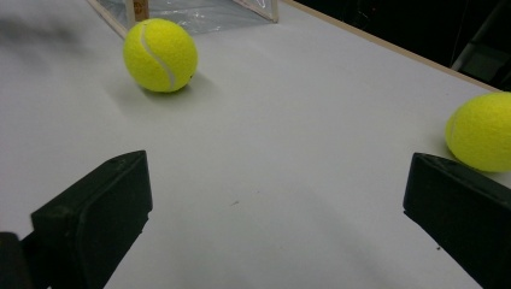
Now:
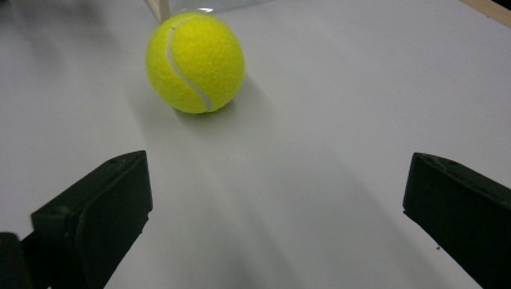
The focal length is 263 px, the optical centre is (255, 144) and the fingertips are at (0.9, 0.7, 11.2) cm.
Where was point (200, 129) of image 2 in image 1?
[166, 104]
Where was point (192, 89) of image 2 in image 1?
[160, 64]
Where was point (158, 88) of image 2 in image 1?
[133, 67]
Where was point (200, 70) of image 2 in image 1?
[166, 50]
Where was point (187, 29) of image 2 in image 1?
[155, 24]
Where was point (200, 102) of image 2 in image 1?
[166, 76]
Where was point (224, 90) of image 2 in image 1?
[184, 68]
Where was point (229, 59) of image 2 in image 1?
[186, 46]
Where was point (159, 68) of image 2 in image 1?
[135, 50]
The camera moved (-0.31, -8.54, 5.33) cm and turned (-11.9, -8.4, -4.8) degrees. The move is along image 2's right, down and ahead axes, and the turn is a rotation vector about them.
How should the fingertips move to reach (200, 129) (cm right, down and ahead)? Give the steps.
Match in image 1: (166, 104)
Lens distortion: small
Corrected for the turn = (166, 104) rotated by (11.9, 8.4, 4.8) degrees = (210, 42)
Shift in y = 42 - 129 = -87 px
Pixels from centre = 42 - 144 = -102 px
Depth = (focal length * move down - pixels from centre * move ahead) / shift = (263 * (-8.54) - (-102) * 5.33) / (-87) = (-2246.02 - (-543.66)) / (-87) = -1702.36 / (-87) = 19.6 cm
Right of the camera = (x - centre x) * depth / focal length = (200 - 255) * 19.6 / 263 = -4.1 cm
Down from the camera = (y - centre y) * depth / focal length = (129 - 144) * 19.6 / 263 = -1.1 cm
From the fingertips = (right, down, depth) - fingertips = (-4.1, -1.1, 19.6) - (0.9, 0.7, 11.2) = (-5.0, -1.8, 8.4) cm
Between the fingers? no
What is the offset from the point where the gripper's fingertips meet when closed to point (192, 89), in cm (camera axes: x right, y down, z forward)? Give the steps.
Match in image 1: (160, 64)
Lens distortion: small
Corrected for the turn = (160, 64) rotated by (11.9, 8.4, 4.8) degrees = (205, -3)
Shift in y = -3 - 89 = -92 px
Pixels from centre = -3 - 144 = -147 px
Depth = (focal length * move down - pixels from centre * move ahead) / shift = (263 * (-8.54) - (-147) * 5.33) / (-92) = (-2246.02 - (-783.51)) / (-92) = -1462.51 / (-92) = 15.9 cm
Right of the camera = (x - centre x) * depth / focal length = (192 - 255) * 15.9 / 263 = -3.8 cm
Down from the camera = (y - centre y) * depth / focal length = (89 - 144) * 15.9 / 263 = -3.3 cm
From the fingertips = (right, down, depth) - fingertips = (-3.8, -3.3, 15.9) - (0.9, 0.7, 11.2) = (-4.7, -4.0, 4.7) cm
Between the fingers? no
